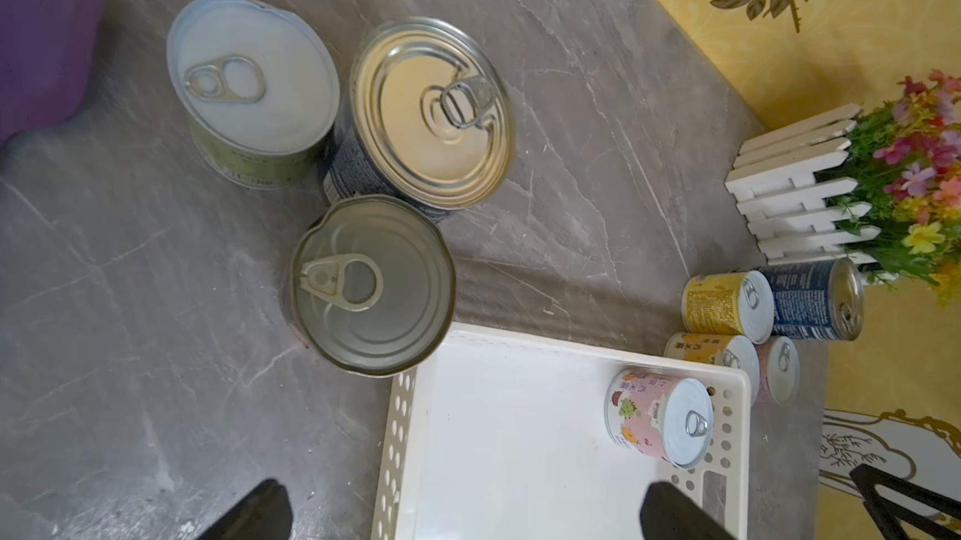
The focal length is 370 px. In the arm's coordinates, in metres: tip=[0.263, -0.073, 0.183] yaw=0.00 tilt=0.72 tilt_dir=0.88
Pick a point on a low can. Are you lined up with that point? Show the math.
Low can: at (658, 408)
Spot straight below the gripper: (330, 387)
Offset right in the image: about 0.264 m
Offset up in the image: about -0.031 m
Image right, in the arm's axes = (cos(yaw), sin(yaw)) = (cos(0.00), sin(0.00)) = (1.000, 0.000)
Image up, in the arm's axes = (-sin(yaw), cos(yaw)) = (0.000, 1.000)
Move = offset right * image right + offset up * image up = 0.264 * (1.000, 0.000) + (-0.031) * (0.000, 1.000) = (0.264, -0.031) m
Goal = tip + move = (0.263, -0.073) + (0.264, -0.031) = (0.527, -0.104) m
Distance to move = sqrt(0.264^2 + (-0.031)^2) = 0.266 m
Lined up (within 0.02 m)? 0.266 >= 0.02, so no
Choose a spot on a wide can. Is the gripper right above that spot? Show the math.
Wide can: at (251, 66)
Spot straight below the gripper: (330, 387)
Offset right in the image: about -0.051 m
Offset up in the image: about 0.161 m
Image right, in the arm's axes = (cos(yaw), sin(yaw)) = (cos(0.00), sin(0.00)) = (1.000, 0.000)
Image up, in the arm's axes = (-sin(yaw), cos(yaw)) = (0.000, 1.000)
Move = offset right * image right + offset up * image up = -0.051 * (1.000, 0.000) + 0.161 * (0.000, 1.000) = (-0.051, 0.161) m
Goal = tip + move = (0.263, -0.073) + (-0.051, 0.161) = (0.212, 0.088) m
Distance to move = sqrt((-0.051)^2 + 0.161^2) = 0.169 m
Lined up (within 0.02 m)? 0.169 >= 0.02, so no
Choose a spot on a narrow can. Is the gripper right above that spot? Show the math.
Narrow can: at (421, 145)
Spot straight below the gripper: (330, 387)
Offset right in the image: about 0.020 m
Offset up in the image: about 0.120 m
Image right, in the arm's axes = (cos(yaw), sin(yaw)) = (cos(0.00), sin(0.00)) = (1.000, 0.000)
Image up, in the arm's axes = (-sin(yaw), cos(yaw)) = (0.000, 1.000)
Move = offset right * image right + offset up * image up = 0.020 * (1.000, 0.000) + 0.120 * (0.000, 1.000) = (0.020, 0.120) m
Goal = tip + move = (0.263, -0.073) + (0.020, 0.120) = (0.283, 0.047) m
Distance to move = sqrt(0.020^2 + 0.120^2) = 0.122 m
Lined up (within 0.02 m)? 0.122 >= 0.02, so no
